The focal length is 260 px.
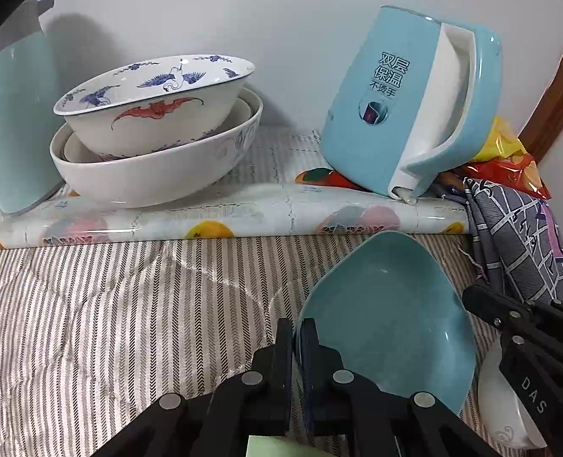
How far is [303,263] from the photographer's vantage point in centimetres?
20.1

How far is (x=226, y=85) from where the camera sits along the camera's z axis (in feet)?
0.515

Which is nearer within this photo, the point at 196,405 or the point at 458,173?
the point at 196,405

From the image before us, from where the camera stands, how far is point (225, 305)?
0.557ft

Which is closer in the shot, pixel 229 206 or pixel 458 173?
pixel 229 206

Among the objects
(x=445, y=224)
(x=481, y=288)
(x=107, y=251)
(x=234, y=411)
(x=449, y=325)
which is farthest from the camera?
(x=445, y=224)

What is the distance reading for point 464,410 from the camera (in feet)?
0.436

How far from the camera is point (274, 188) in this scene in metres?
0.229

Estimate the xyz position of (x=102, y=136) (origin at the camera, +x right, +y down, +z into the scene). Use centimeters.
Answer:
(-12.0, -6.6, 13.9)

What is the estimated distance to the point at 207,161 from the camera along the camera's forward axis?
0.165 meters

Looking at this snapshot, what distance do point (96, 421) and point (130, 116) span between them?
0.629 ft

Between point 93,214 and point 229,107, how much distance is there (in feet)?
0.461

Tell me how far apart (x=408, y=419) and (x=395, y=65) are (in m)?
0.243

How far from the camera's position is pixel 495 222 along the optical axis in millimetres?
200

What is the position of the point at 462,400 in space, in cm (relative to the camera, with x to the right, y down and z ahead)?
(12.4, 11.4, 11.7)

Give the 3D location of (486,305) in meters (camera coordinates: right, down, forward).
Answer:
(0.129, 0.045, 0.123)

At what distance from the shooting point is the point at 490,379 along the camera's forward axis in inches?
5.04

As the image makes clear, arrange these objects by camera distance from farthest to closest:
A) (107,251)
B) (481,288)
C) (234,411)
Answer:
(107,251) → (481,288) → (234,411)

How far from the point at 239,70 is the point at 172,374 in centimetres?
24.9

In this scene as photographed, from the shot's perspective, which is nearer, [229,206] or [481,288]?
[481,288]

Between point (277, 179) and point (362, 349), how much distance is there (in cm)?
17.9

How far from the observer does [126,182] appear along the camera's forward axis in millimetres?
145

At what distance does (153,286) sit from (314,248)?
5.06 inches
